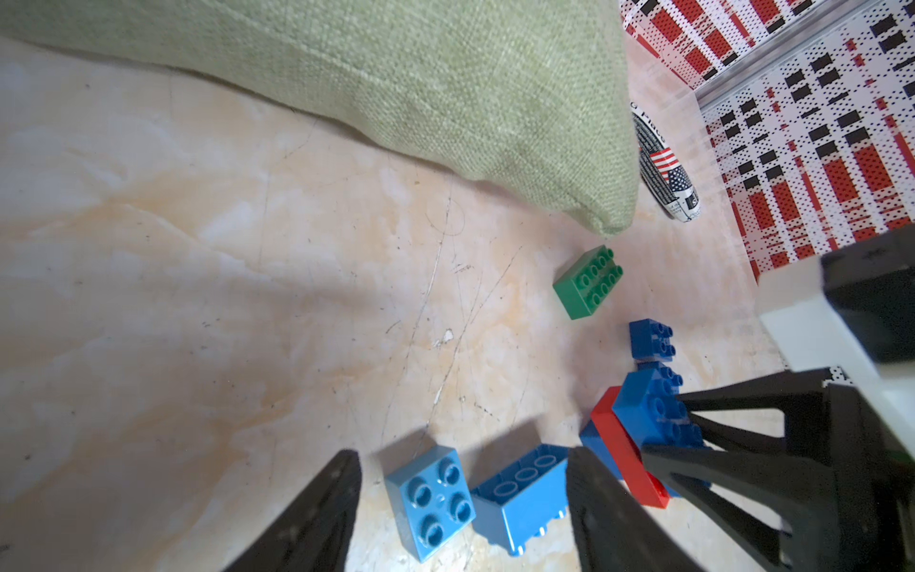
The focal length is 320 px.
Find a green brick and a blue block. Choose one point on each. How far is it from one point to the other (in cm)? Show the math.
Green brick: at (588, 282), depth ≈ 24.5 cm
Blue block: at (644, 421), depth ≈ 17.5 cm
Offset across the image ≈ 7.1 cm
Depth offset = 24.5 - 17.5 = 7.0 cm
Total distance = √(offset across the image² + depth offset²) = √(7.1² + 7.0²) = 10.0 cm
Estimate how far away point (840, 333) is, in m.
0.10
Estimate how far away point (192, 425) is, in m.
0.12
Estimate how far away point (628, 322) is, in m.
0.30
